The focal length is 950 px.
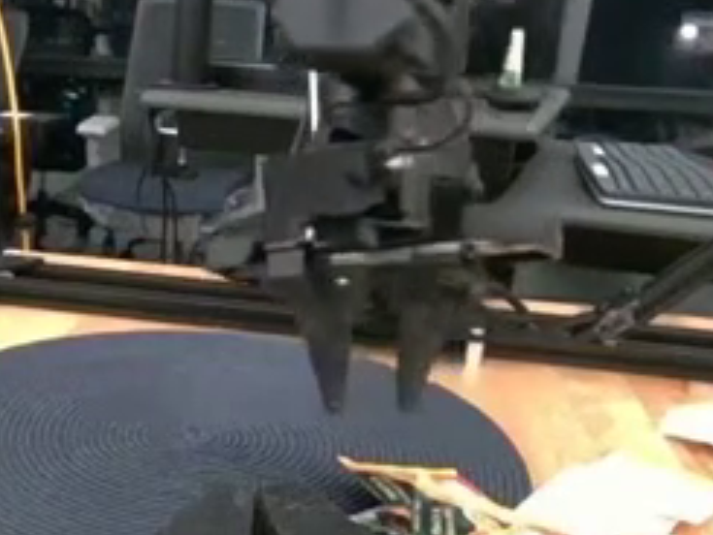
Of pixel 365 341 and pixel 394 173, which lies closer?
pixel 394 173

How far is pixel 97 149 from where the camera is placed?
2994 mm

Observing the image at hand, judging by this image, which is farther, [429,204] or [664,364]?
[664,364]

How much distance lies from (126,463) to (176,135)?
2.131 ft

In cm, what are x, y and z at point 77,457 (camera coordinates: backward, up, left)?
(-50.9, -10.7, 15.7)

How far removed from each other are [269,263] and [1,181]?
6.582 ft

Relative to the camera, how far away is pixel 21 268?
0.81 m

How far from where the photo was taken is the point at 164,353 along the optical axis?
677mm

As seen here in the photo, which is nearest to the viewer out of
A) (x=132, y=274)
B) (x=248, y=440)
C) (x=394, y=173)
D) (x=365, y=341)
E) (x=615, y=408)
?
(x=394, y=173)

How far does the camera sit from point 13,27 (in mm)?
3309

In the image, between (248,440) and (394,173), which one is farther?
(248,440)

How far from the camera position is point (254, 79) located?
3.696ft

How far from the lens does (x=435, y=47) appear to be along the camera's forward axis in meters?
0.47

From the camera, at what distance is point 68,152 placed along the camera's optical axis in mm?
2994

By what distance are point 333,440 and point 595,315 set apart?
277 millimetres

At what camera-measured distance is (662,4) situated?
3.56 metres

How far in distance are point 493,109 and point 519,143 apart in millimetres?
86

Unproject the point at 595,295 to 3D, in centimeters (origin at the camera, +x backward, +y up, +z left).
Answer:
(-98.0, -2.9, -22.4)

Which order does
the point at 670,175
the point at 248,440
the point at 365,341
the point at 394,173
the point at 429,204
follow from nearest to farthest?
the point at 394,173 → the point at 429,204 → the point at 248,440 → the point at 365,341 → the point at 670,175

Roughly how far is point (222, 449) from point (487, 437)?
16.8cm

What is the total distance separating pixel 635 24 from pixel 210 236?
3.30 meters

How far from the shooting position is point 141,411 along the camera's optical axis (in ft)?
1.89

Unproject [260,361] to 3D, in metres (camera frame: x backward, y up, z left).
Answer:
(-0.685, -0.069, 0.071)
